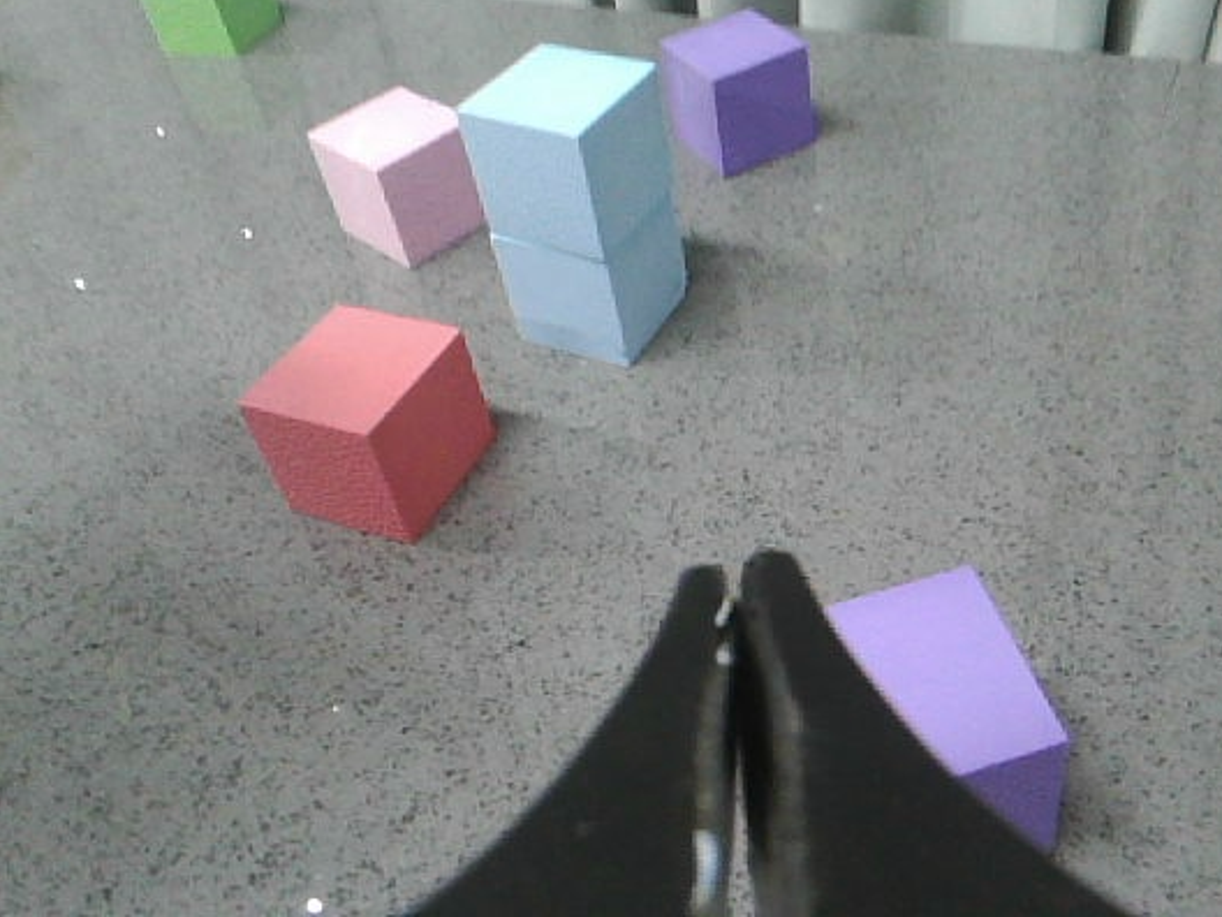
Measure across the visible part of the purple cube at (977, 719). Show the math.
Real span ≈ 8.3 cm
Endpoints: (898, 586), (1054, 847)
Span in the image = √((1054 - 898)² + (847 - 586)²) = 304 px
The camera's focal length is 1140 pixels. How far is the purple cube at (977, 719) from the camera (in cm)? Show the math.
Depth = focal length · real span / span in the image = 1140 · 8.3 / 304 = 31.1 cm
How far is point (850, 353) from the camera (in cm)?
50.6
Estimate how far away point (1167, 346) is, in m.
0.490
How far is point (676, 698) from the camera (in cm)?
8.5
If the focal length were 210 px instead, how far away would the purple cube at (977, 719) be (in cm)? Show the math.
Depth = focal length · real span / span in the image = 210 · 8.3 / 304 = 5.7 cm
